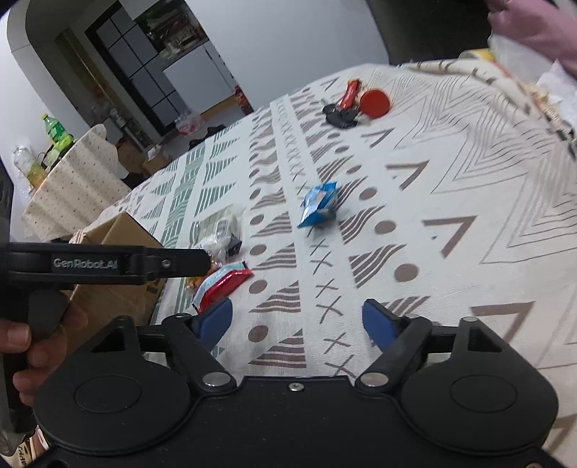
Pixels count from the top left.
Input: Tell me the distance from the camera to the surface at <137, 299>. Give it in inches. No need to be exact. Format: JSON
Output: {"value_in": 10}
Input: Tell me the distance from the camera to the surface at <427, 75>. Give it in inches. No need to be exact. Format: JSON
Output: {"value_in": 11}
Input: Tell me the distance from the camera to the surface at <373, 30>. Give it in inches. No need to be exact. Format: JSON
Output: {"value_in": 44}
